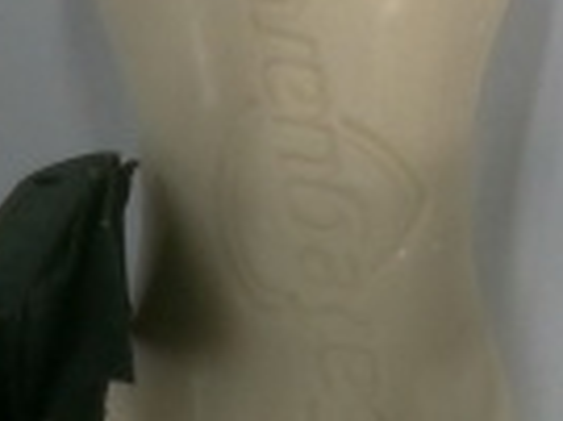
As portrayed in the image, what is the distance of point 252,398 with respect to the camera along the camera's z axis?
0.114 meters

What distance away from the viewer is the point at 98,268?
0.086 meters

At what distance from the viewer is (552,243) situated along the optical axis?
0.444ft

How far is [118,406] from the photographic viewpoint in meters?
0.100

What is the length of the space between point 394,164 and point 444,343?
0.025 metres

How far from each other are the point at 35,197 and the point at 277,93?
33mm

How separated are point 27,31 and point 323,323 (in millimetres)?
59

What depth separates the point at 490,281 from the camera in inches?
5.41

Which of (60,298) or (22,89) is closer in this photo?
(60,298)

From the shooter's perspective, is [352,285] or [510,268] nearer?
[352,285]

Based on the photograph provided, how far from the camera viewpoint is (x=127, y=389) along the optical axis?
100mm

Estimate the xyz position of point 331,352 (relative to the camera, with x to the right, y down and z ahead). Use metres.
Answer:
(0.006, 0.017, 0.113)

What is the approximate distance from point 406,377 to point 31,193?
0.173ft

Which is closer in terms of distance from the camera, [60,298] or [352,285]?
[60,298]

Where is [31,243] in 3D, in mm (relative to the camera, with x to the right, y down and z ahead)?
(-21, 3, 78)

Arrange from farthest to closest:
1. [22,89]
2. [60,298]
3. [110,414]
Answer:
[22,89]
[110,414]
[60,298]

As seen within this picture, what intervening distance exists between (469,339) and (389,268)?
0.017m

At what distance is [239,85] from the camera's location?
10.7 centimetres

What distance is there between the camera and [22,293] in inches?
2.77

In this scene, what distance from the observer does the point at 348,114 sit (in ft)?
0.352

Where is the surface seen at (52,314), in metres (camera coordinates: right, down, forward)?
(-0.019, 0.008, 0.075)

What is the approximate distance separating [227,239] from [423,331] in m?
0.027

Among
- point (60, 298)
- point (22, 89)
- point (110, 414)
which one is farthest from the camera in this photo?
point (22, 89)
